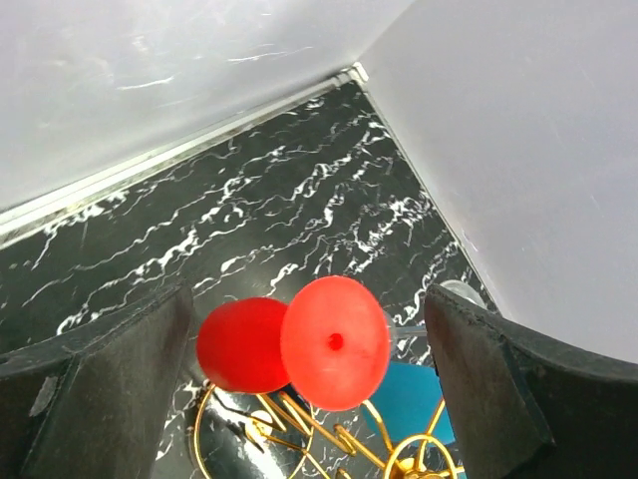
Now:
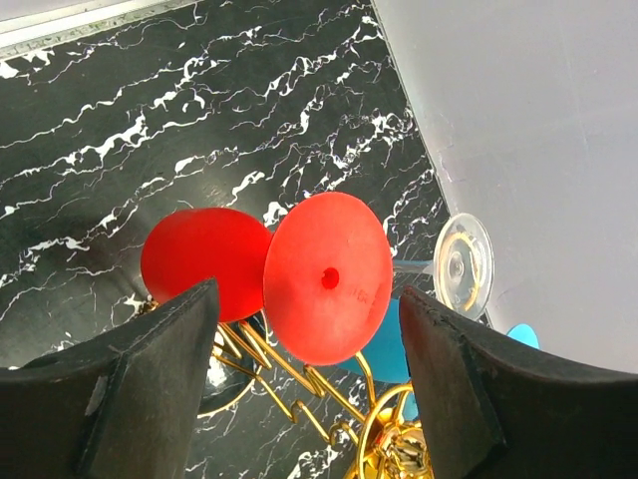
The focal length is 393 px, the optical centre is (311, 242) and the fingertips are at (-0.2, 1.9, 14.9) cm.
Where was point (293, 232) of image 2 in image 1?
[302, 307]
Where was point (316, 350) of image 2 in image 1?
[329, 400]
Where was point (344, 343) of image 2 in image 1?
[353, 393]
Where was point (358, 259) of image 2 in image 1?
[358, 325]
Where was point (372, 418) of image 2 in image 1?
[391, 463]
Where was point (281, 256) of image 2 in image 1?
[293, 328]
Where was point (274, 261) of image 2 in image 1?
[288, 332]
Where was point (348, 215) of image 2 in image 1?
[346, 288]
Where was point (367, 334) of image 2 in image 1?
[372, 385]
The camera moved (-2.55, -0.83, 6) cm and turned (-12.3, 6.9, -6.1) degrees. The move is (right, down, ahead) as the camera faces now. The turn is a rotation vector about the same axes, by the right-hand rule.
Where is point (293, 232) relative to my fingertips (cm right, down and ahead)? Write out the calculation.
Match in image 1: (302, 307)
Lens distortion: small
Without the rotation = (302, 307) rotated by (12.3, -6.9, 6.1) degrees = (252, 218)
Parallax in x = 252 - 293 = -41 px
Pixels from centre = 252 - 311 = -59 px
Depth = (focal length * move right - pixels from centre * move ahead) / parallax = (393 * (-2.55) - (-59) * 6) / (-41) = (-1002.15 - (-354)) / (-41) = -648.15 / (-41) = 15.8 cm
Right of the camera = (x - centre x) * depth / focal length = (293 - 311) * 15.8 / 393 = -0.7 cm
Down from the camera = (y - centre y) * depth / focal length = (232 - 242) * 15.8 / 393 = -0.4 cm
Offset = (right, down, depth) - fingertips = (-0.7, -0.4, 15.8) - (-0.2, 1.9, 14.9) = (-0.5, -2.3, 0.9) cm
Between the fingers? no
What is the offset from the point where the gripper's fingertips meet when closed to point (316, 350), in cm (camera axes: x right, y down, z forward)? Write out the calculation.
Match in image 1: (329, 400)
Lens distortion: small
Without the rotation = (329, 400) rotated by (12.3, -6.9, 6.1) degrees = (270, 307)
Parallax in x = 270 - 316 = -46 px
Pixels from centre = 270 - 311 = -41 px
Depth = (focal length * move right - pixels from centre * move ahead) / parallax = (393 * (-2.55) - (-41) * 6) / (-46) = (-1002.15 - (-246)) / (-46) = -756.15 / (-46) = 16.4 cm
Right of the camera = (x - centre x) * depth / focal length = (316 - 311) * 16.4 / 393 = 0.2 cm
Down from the camera = (y - centre y) * depth / focal length = (350 - 242) * 16.4 / 393 = 4.5 cm
Offset = (right, down, depth) - fingertips = (0.2, 4.5, 16.4) - (-0.2, 1.9, 14.9) = (0.4, 2.6, 1.5) cm
Between the fingers? no
